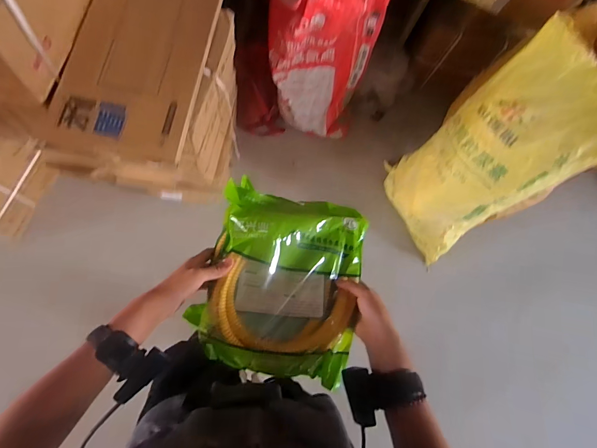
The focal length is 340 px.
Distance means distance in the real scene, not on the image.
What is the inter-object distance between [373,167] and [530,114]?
0.783m

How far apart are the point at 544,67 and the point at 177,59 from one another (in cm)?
105.5

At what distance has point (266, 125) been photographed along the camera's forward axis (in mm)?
1678

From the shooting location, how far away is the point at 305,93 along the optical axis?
1.434m

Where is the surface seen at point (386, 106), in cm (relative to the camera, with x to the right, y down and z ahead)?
(44.7, -59.4, 172.5)

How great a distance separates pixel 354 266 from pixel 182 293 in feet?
0.873

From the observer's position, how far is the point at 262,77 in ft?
5.196

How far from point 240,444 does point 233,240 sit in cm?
27.5

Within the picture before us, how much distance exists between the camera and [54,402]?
334 mm

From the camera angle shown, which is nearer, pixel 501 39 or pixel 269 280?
pixel 269 280

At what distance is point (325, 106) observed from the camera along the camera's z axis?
4.999 feet

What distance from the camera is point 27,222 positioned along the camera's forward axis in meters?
1.333

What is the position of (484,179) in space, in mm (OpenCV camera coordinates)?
(680, -163, 1240)

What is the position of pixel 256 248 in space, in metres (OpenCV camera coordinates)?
(-0.061, 0.036, 0.499)

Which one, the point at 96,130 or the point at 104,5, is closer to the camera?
the point at 96,130

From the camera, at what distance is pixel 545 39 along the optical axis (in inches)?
39.51

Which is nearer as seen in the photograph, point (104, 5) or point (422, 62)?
point (104, 5)

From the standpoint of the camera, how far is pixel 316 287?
52.1cm

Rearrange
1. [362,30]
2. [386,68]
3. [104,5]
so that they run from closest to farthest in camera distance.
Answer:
[104,5], [362,30], [386,68]

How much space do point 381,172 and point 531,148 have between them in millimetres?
744

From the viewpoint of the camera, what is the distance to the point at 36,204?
4.401 feet

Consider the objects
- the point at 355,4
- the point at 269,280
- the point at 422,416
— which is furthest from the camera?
the point at 355,4

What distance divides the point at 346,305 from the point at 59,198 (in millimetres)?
1367
